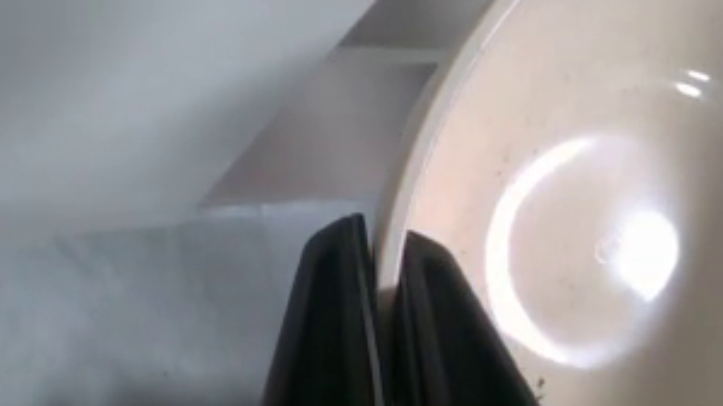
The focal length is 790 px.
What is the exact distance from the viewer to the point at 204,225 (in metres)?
0.829

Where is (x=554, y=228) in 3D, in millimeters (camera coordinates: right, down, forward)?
(37, 5, 155)

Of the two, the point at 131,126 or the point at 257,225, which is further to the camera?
the point at 257,225

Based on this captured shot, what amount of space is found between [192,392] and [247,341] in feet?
0.263

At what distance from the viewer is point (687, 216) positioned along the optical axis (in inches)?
6.32

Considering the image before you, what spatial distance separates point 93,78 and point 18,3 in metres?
0.082

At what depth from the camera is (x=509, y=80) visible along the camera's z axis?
0.136 m

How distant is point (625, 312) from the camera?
162 millimetres

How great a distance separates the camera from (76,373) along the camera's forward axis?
2.408 ft

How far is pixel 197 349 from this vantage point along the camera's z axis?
2.601ft

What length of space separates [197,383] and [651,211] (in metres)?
0.690

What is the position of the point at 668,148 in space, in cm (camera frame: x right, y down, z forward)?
(5.9, -1.0, 15.7)

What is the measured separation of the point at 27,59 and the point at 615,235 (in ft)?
0.881

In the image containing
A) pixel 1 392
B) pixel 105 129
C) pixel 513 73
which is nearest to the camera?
pixel 513 73

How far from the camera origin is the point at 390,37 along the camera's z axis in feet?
1.654

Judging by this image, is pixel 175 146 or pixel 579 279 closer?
pixel 579 279

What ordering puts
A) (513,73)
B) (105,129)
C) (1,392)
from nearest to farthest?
1. (513,73)
2. (105,129)
3. (1,392)

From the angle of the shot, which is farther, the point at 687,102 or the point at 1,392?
the point at 1,392

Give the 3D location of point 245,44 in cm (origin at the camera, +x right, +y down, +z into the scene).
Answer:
(-5.5, -7.3, 37.2)

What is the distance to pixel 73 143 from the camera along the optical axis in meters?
0.448

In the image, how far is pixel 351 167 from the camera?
80.3 centimetres

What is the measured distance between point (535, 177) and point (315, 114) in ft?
2.140

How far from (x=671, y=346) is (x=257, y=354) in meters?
0.697
